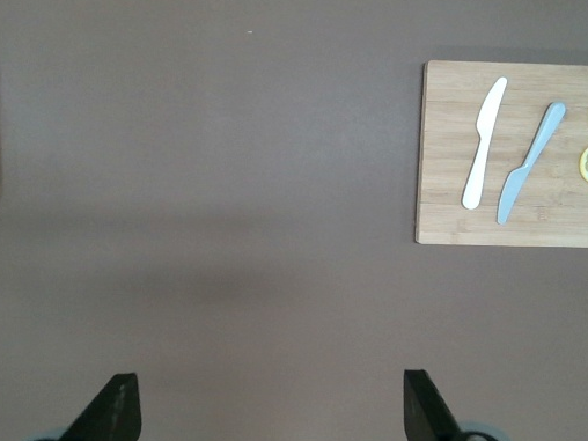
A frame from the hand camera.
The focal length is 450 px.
The camera sees the bamboo cutting board at pixel (541,157) at a depth of 57.9 centimeters.
From where the picture was taken, the white knife at pixel (484,145) is about 57.5 centimeters away.
Relative to the camera, the point at (570,144) sits at a depth of 57.8 centimeters.
